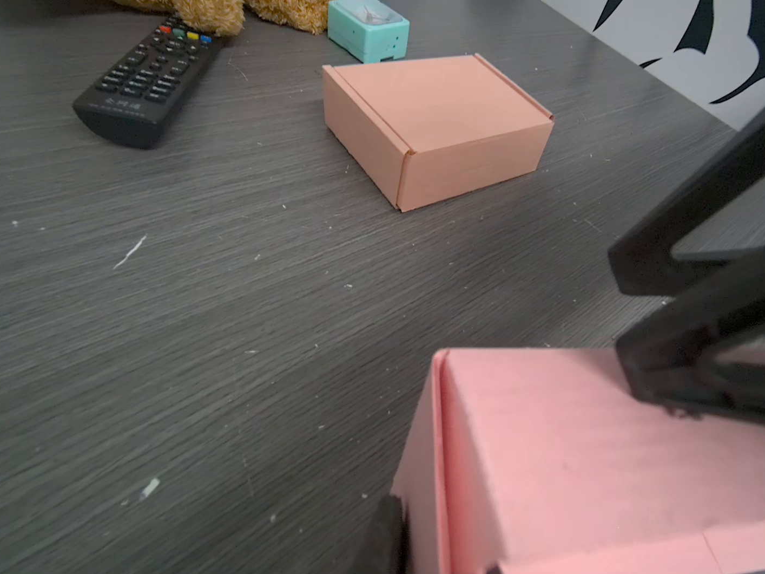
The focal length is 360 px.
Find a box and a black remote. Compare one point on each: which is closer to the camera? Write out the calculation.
Box: pixel (442, 129), depth ~ 24.3 cm
Black remote: pixel (132, 102), depth ~ 22.0 cm
Depths: 22.0 < 24.3
Closer: black remote
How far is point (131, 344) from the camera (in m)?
0.17
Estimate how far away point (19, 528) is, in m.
0.12
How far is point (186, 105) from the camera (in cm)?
26.5
